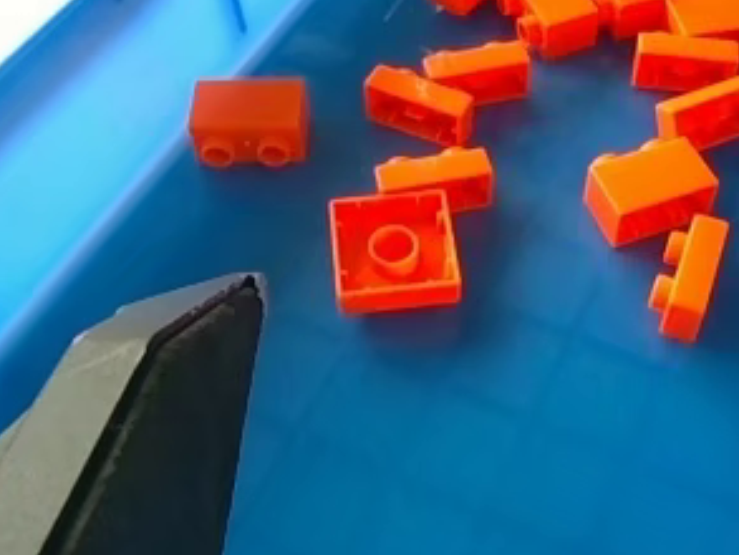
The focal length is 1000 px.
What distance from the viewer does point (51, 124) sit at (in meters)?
0.241

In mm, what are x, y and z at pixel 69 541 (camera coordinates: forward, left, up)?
(66, 19, -17)

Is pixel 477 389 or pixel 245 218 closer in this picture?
pixel 477 389

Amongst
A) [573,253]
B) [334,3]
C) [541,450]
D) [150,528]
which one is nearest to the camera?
[150,528]

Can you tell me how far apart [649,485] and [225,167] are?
14.1 centimetres

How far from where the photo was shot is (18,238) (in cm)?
24.4

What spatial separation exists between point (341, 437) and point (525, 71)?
0.386ft

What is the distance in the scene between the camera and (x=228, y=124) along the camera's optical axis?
0.270m

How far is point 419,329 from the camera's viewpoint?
247 mm

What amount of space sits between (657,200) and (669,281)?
0.023 m

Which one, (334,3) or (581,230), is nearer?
(581,230)

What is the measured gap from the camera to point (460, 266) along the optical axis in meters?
0.255

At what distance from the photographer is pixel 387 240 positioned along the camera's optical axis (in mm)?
246

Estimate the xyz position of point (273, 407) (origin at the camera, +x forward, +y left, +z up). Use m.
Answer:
(0.238, 0.022, -0.030)

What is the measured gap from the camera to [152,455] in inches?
3.02

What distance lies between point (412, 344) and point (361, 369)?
0.54 inches

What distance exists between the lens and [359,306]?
24.0 cm

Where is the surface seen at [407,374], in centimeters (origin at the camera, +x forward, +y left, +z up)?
(24.0, -1.0, -2.3)

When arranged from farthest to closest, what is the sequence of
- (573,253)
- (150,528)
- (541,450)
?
(573,253), (541,450), (150,528)

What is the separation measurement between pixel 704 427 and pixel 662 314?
0.032 meters

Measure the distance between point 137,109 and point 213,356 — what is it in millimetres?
189

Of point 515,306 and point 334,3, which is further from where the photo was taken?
point 334,3

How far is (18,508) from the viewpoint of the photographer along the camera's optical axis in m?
0.068
